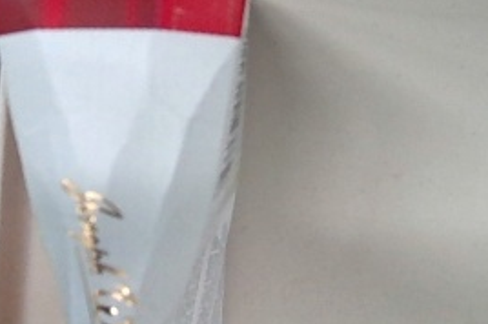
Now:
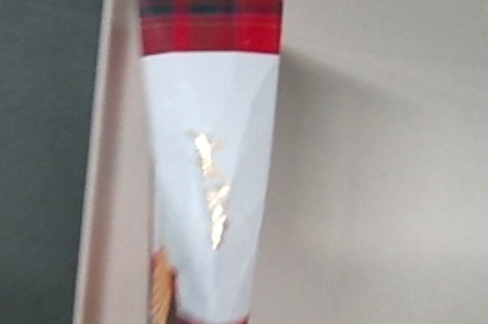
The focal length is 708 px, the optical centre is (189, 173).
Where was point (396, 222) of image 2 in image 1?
[418, 244]
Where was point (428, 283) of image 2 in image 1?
out of view
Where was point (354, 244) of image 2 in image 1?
[362, 274]
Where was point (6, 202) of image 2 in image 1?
out of view
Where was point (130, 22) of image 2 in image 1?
out of view
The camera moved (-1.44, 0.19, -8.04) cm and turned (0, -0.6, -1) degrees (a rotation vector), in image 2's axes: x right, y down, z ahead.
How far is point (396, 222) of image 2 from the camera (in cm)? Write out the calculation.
In image 1: (418, 244)
Lens distortion: small
Corrected for the turn = (418, 244) rotated by (0, 0.6, 1) degrees = (425, 248)
Shift in x = 425 - 396 = 29 px
Pixels from centre = 425 - 189 = 236 px
Depth = (focal length * move right - pixels from centre * move ahead) / shift = (708 * (-1.44) - 236 * (-8.04)) / 29 = (-1019.52 - (-1897.44)) / 29 = 877.92 / 29 = 30.3 cm
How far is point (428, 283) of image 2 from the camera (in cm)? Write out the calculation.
In image 1: out of view, so can't triangulate
Depth by eye: about 29.4 cm
